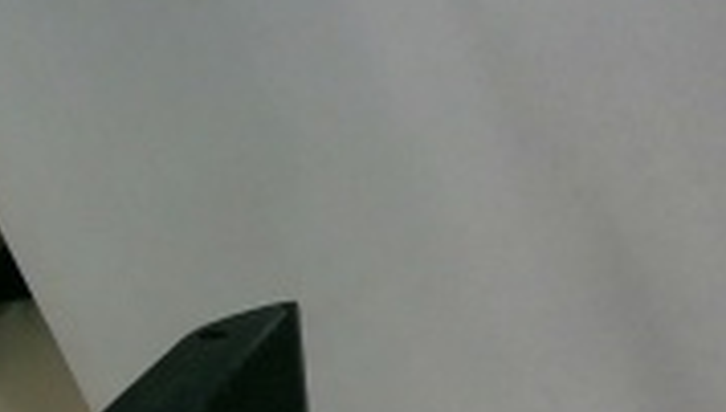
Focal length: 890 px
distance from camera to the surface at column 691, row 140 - 21.3 cm.
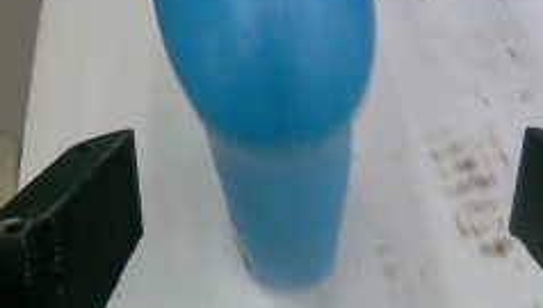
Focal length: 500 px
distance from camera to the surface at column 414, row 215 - 24.9 cm.
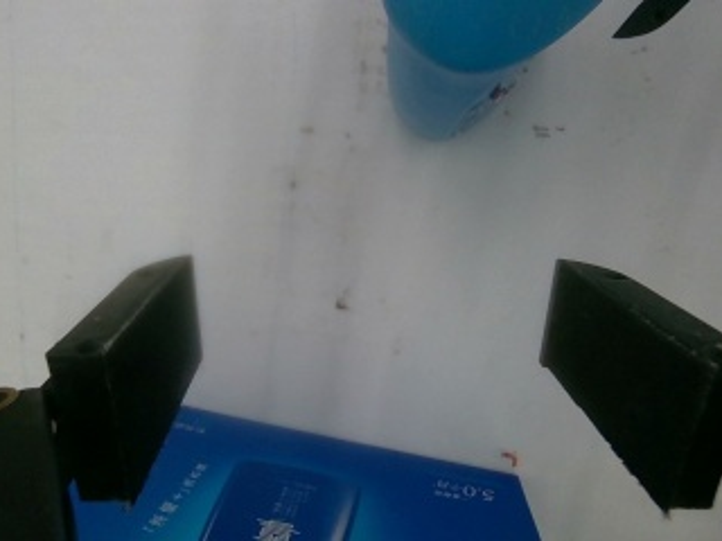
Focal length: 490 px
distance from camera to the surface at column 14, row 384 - 32.4 cm.
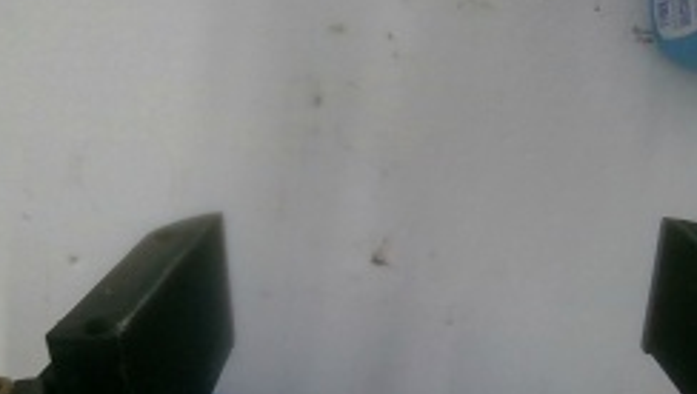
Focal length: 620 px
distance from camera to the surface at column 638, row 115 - 25.0 cm.
